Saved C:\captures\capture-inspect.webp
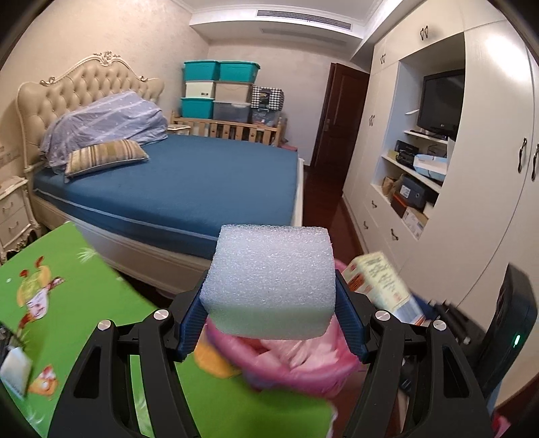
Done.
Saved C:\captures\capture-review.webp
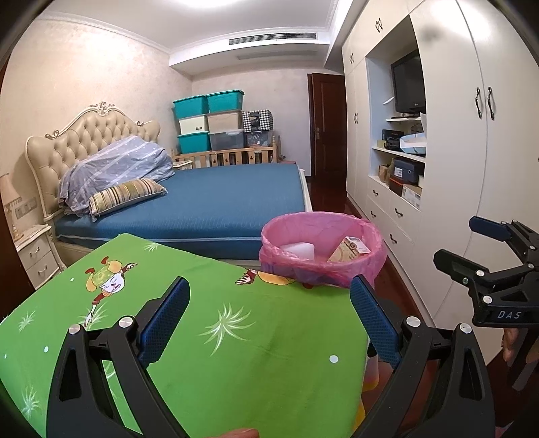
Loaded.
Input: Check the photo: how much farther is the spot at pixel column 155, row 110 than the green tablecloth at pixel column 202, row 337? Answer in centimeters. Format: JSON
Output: {"result_cm": 225.1}
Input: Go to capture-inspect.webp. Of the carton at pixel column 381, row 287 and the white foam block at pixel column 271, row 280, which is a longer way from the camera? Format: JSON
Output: {"result": "carton"}
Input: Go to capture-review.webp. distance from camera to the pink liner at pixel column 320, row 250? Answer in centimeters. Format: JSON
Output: {"result_cm": 51.2}
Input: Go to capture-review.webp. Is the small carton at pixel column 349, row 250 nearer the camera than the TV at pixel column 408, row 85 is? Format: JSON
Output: {"result": true}
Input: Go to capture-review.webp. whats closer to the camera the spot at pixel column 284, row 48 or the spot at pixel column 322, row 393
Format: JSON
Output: {"result": "spot at pixel column 322, row 393"}
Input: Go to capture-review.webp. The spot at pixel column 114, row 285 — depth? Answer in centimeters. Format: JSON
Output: {"result_cm": 27.8}
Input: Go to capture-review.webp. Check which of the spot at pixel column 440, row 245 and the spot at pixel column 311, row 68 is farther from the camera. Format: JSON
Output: {"result": "spot at pixel column 311, row 68"}
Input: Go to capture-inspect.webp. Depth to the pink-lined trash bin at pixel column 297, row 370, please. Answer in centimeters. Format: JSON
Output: {"result_cm": 16.2}
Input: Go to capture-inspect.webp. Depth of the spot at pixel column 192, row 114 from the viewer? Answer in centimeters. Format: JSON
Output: {"result_cm": 276.8}
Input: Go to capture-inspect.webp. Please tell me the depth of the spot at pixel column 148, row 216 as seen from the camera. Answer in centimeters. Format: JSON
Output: {"result_cm": 67.4}
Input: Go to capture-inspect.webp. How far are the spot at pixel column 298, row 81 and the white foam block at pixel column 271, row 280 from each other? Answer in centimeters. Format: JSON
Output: {"result_cm": 396.0}
